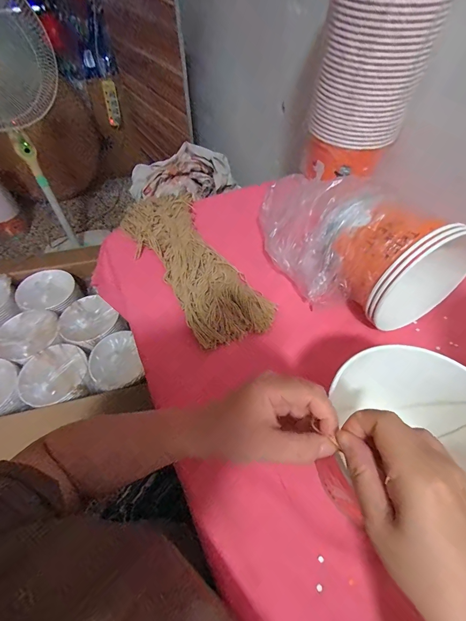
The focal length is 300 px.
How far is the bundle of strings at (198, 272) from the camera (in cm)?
53.1
